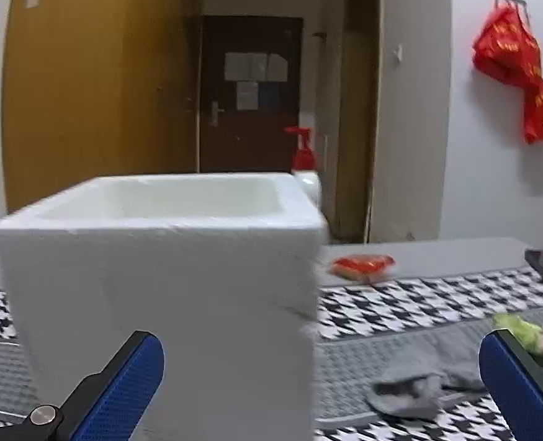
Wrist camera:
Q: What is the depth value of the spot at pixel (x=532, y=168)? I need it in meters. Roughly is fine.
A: Somewhere near 1.43 m.
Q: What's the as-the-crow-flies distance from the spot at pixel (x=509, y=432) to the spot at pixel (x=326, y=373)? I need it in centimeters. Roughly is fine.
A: I'd say 16 cm.
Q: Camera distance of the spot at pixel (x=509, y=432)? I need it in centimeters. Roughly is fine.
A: Close to 21 cm.
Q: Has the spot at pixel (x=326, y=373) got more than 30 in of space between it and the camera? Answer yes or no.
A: no
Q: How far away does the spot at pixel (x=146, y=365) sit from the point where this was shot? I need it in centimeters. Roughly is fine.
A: 10 cm, roughly.
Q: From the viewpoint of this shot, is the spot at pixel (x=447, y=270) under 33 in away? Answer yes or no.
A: yes
